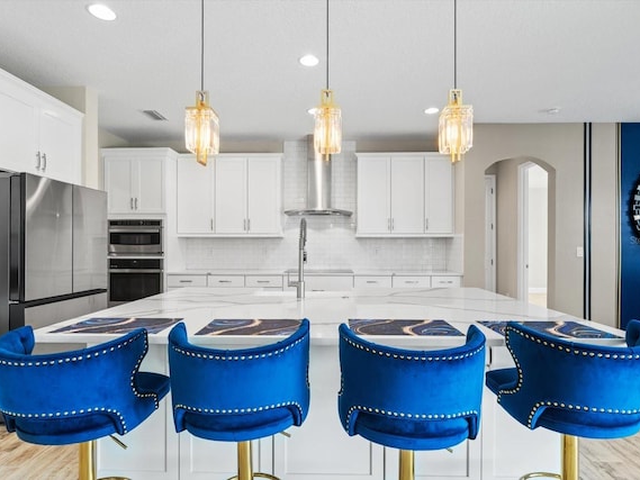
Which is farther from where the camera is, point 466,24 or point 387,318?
point 466,24

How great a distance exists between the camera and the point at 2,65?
3.32 meters

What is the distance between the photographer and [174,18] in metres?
2.66

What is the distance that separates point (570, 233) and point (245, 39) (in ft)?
13.6

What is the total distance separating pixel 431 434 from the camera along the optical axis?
1360mm

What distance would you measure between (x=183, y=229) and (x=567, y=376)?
4.84 meters

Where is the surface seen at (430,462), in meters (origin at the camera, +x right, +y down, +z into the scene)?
(0.49, 0.99, 1.97)

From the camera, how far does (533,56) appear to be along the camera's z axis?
3231 mm

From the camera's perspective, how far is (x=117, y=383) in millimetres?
1405

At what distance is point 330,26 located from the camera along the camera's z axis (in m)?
2.76

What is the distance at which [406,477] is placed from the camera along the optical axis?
1542 mm

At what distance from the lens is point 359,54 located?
124 inches

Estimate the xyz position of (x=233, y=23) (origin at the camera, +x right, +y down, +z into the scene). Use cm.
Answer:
(-53, -134, 273)

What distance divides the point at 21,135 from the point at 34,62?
0.59 metres

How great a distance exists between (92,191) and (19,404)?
8.37ft

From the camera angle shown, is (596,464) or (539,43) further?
(539,43)

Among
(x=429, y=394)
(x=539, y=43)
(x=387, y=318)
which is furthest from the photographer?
(x=539, y=43)

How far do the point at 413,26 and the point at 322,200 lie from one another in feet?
9.30

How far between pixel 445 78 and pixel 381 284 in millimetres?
2452

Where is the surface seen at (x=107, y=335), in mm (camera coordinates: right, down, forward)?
(-811, 364, 1678)

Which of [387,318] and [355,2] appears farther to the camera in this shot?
[355,2]

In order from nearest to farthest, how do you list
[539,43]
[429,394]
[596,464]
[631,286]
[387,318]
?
[429,394], [387,318], [596,464], [539,43], [631,286]

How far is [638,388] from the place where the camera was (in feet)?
4.40
